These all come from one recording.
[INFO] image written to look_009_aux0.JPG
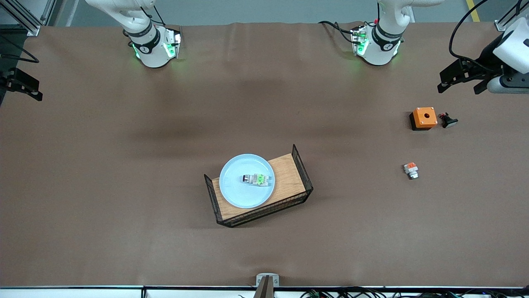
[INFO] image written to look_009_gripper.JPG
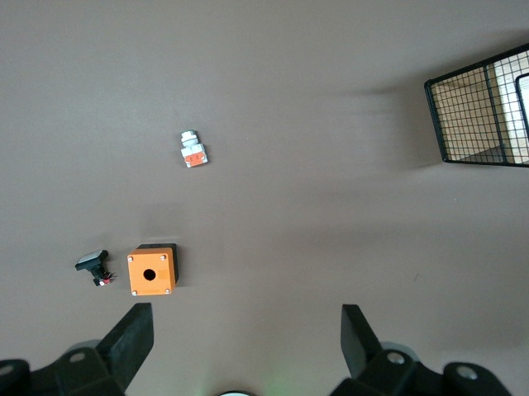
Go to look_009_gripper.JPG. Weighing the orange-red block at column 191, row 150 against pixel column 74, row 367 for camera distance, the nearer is pixel column 74, row 367.
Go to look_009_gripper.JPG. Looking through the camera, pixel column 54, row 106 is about 57.4 cm away.
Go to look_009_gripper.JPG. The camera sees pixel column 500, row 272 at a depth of 67.1 cm.
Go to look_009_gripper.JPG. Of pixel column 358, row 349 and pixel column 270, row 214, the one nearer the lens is pixel column 358, row 349.
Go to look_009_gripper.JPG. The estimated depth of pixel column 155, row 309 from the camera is 64.7 cm.
